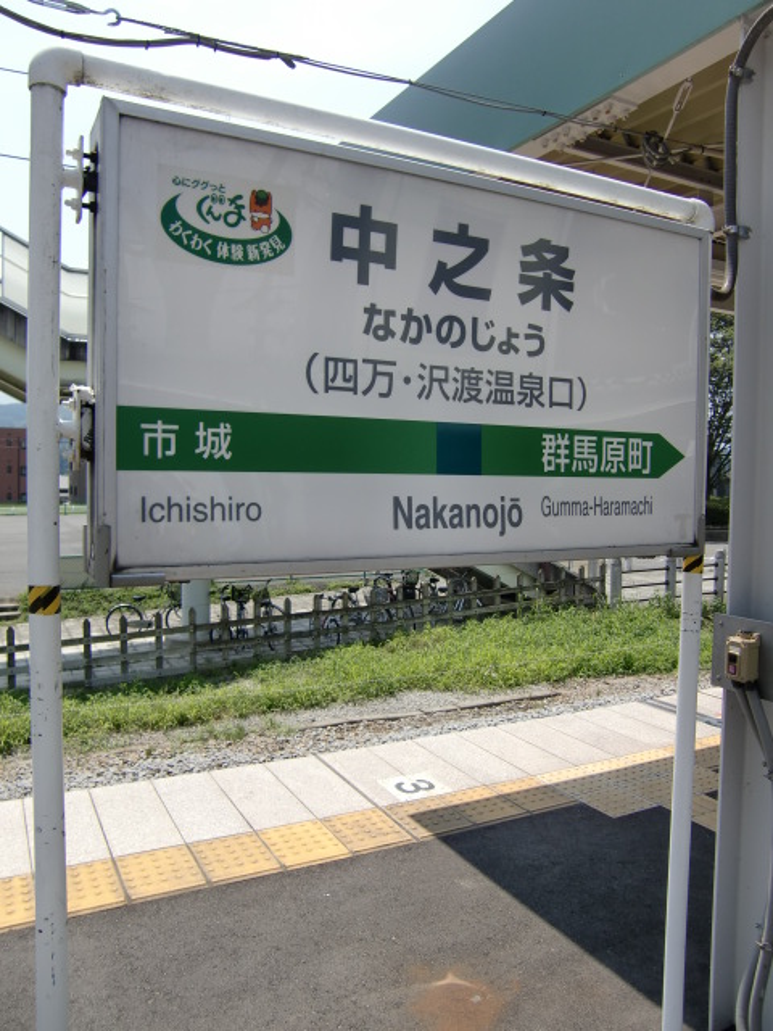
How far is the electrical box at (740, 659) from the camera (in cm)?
229.0
